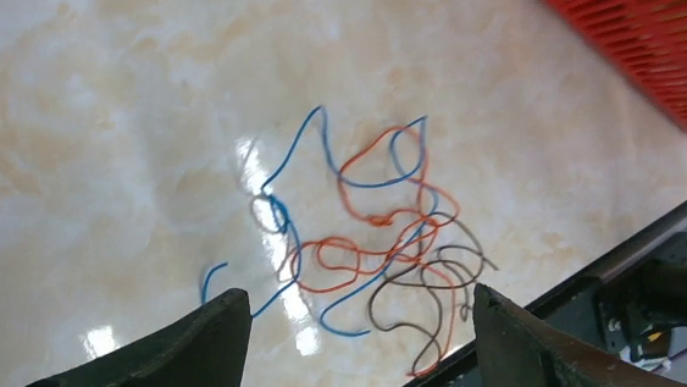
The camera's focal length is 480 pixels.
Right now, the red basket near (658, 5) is 35.9 centimetres from the gripper tips.
